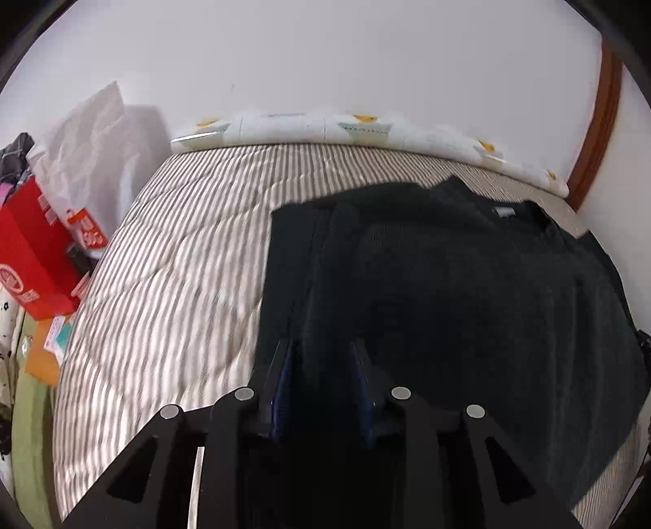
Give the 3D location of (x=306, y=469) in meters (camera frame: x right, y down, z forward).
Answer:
(-0.007, 0.094, 0.099)

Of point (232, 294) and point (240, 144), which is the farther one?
point (240, 144)

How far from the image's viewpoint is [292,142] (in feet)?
1.098

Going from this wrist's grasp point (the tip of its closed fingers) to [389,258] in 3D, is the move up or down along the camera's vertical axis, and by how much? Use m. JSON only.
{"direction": "up", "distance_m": 0.051}

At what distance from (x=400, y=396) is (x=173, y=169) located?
14.66 inches

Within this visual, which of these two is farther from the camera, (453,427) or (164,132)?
(164,132)

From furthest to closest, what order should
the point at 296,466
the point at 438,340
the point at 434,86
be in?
the point at 434,86
the point at 438,340
the point at 296,466

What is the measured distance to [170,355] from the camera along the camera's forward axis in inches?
5.50

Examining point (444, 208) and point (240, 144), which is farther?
point (240, 144)

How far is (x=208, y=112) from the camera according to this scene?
30.6 centimetres

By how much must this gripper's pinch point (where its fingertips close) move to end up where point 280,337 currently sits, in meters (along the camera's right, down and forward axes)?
(-0.024, -0.002, 0.013)

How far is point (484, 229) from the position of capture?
0.217 meters

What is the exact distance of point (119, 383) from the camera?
0.121 meters

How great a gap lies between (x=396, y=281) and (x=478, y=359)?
8.1 centimetres

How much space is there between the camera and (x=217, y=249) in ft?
0.652

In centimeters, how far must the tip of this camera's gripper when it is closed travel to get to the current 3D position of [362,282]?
5.7

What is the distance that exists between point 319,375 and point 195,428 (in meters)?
0.074

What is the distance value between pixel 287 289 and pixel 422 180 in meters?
0.250

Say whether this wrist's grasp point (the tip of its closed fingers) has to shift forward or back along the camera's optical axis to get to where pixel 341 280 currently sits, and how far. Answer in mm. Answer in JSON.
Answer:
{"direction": "forward", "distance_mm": 34}

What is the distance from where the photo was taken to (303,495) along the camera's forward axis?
0.294 ft

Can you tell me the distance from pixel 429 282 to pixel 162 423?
179 mm

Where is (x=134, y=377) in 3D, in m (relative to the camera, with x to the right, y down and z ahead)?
(-0.127, 0.065, 0.126)

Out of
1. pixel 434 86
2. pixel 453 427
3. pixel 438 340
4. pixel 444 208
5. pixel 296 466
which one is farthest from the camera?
pixel 434 86

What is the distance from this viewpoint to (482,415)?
0.208ft

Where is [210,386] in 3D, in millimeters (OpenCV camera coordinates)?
(-67, 64, 131)

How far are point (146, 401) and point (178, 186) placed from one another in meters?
0.248

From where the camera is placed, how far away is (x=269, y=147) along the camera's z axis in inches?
12.82
